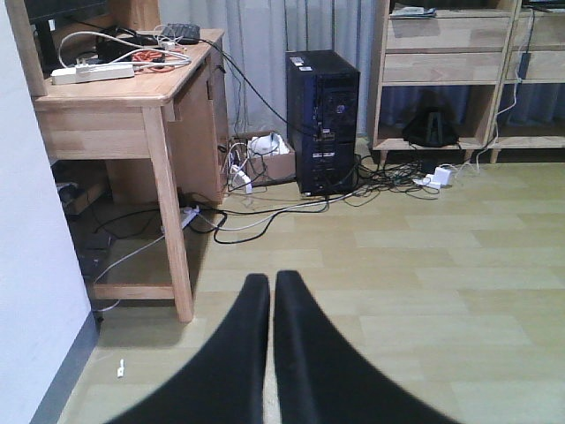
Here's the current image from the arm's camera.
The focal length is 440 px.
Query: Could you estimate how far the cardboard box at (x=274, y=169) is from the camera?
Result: Around 222.5 cm.
